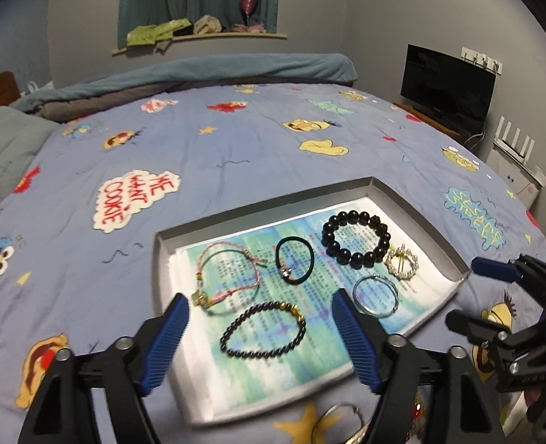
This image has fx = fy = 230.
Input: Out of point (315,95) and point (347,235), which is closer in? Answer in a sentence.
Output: Of point (315,95) and point (347,235), nearest the camera position is point (347,235).
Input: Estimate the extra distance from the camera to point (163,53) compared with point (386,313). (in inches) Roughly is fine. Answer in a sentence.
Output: Relative to point (386,313), point (163,53) is further back by 52 inches.
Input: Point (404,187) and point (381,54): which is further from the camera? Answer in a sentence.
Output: Given point (404,187) and point (381,54), the farther one from the lens is point (381,54).
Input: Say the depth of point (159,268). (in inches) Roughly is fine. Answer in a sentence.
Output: Point (159,268) lies at roughly 8 inches from the camera.
